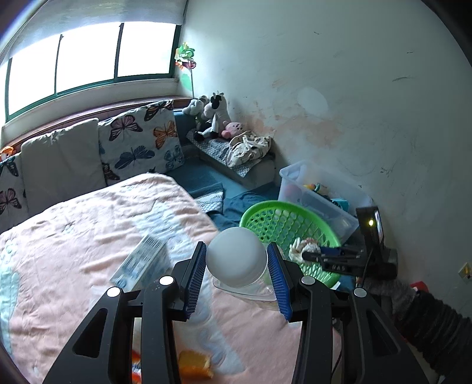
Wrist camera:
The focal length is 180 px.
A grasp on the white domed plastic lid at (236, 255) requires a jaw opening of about 1.5 in.
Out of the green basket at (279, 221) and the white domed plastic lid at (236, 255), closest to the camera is the white domed plastic lid.
